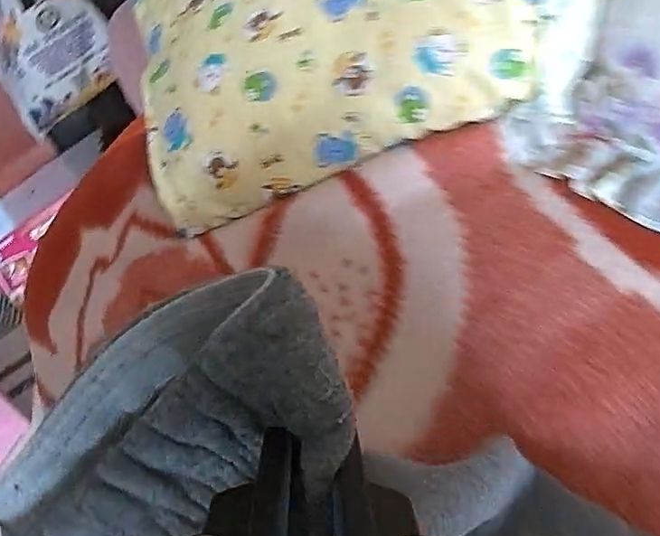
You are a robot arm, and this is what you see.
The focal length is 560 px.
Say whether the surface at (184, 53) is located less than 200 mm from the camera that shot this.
Nope.
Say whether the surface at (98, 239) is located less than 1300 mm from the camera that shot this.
Yep.
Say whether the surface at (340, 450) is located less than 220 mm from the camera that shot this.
Yep.
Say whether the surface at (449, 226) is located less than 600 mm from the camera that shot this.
Yep.
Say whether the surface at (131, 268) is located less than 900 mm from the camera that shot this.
Yep.
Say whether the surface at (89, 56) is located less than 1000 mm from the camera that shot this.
Nope.
